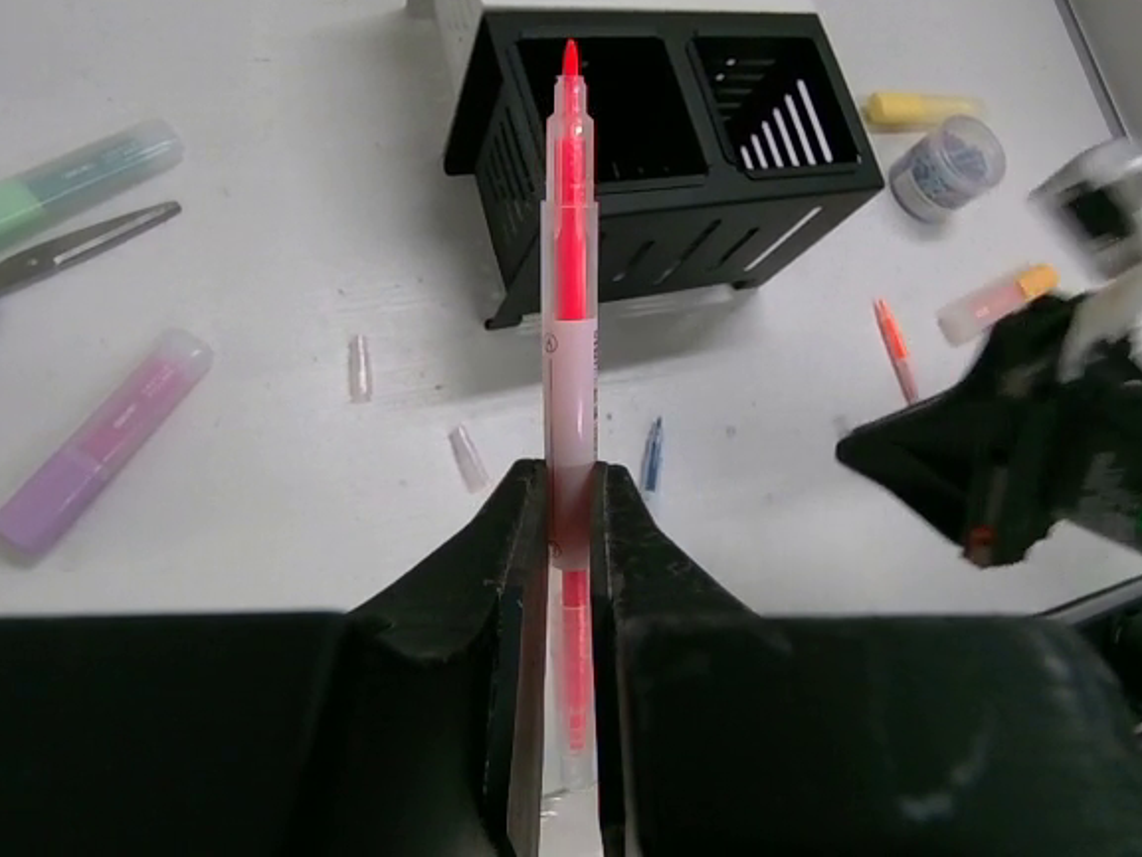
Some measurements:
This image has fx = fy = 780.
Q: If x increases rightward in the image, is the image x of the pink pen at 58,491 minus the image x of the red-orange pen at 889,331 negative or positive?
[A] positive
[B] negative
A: [B] negative
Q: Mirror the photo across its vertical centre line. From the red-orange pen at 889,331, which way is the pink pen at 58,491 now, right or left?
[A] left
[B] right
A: [B] right
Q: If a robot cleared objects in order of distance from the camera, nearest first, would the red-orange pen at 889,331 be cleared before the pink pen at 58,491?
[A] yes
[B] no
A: [B] no
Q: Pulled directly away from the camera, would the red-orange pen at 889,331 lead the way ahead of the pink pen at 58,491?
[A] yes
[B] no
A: [A] yes
